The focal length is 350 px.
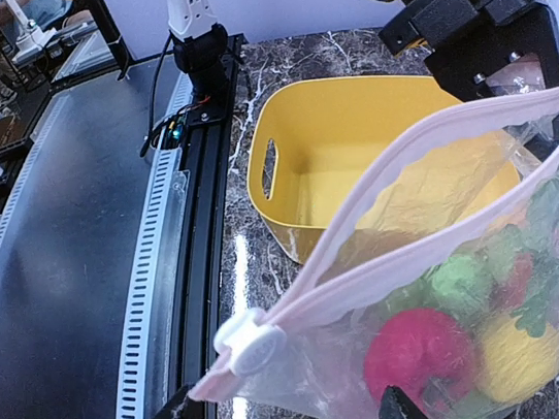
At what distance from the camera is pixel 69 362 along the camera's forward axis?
378mm

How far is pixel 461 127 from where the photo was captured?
100 mm

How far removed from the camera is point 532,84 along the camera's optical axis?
0.125 meters

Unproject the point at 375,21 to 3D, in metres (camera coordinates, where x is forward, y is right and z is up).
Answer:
(0.705, 0.215, 0.429)

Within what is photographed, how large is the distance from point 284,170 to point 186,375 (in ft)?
0.880

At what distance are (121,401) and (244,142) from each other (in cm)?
40.0

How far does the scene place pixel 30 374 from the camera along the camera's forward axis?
0.375 metres

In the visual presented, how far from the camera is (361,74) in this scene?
58.7cm

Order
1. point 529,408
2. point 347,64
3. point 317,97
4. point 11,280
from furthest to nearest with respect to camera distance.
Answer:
point 347,64
point 11,280
point 317,97
point 529,408

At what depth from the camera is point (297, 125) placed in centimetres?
44.3

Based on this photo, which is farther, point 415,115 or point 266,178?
point 266,178

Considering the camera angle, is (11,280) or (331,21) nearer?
(11,280)

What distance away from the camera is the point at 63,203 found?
54.3cm

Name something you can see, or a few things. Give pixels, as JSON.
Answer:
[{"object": "zipper", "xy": [423, 260]}, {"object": "white slider", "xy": [249, 346]}]

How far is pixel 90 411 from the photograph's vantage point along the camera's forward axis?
33.9 centimetres

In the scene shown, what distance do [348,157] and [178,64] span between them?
31.8cm

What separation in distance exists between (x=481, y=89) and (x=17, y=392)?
608 mm

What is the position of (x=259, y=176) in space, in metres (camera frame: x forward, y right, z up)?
(0.362, -0.021, 0.033)
